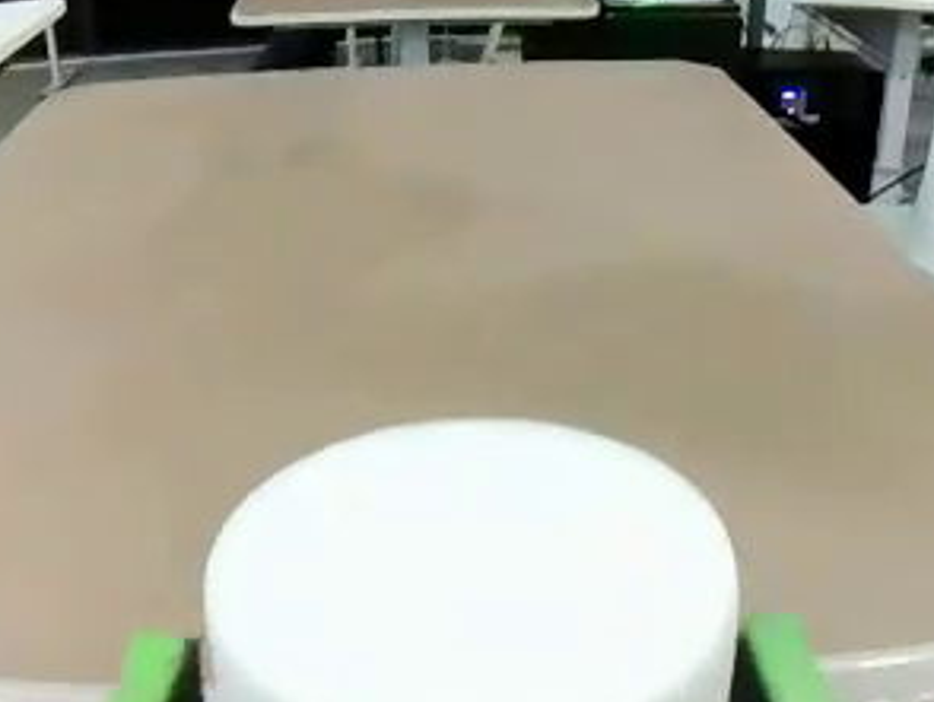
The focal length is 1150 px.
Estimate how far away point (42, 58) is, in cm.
438.5
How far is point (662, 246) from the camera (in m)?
0.625
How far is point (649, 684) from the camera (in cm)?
9.5
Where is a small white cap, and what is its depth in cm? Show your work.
Position in the image: (471, 617)
Edges: (208, 635), (735, 635)
Apparent span = 735 - 208 = 527 px
True span ≈ 4.9 cm
Distance = focal length × true span / apparent span = 1150 × 4.9 / 527 = 10.7 cm
